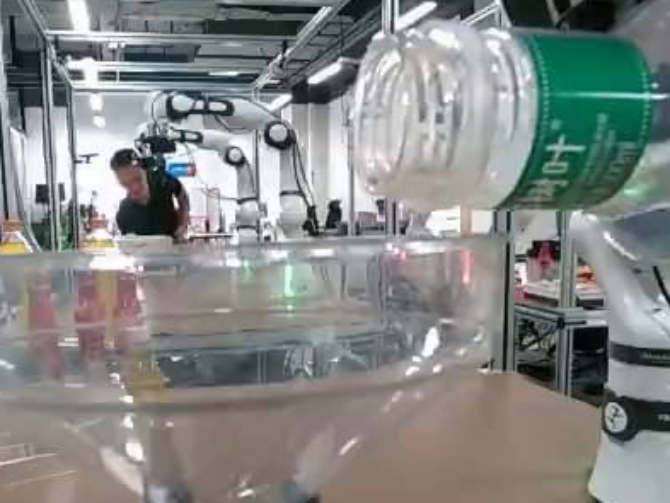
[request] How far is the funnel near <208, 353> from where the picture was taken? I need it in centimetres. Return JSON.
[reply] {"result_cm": 10.0}
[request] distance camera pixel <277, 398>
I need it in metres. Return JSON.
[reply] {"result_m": 0.101}
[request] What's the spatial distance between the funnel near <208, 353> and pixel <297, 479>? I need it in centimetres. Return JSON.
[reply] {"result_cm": 3.2}
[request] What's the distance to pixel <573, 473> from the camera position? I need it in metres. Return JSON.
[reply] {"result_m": 0.934}
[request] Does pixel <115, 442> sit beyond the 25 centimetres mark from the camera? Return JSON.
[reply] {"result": false}
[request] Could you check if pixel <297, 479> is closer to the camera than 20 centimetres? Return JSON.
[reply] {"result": true}
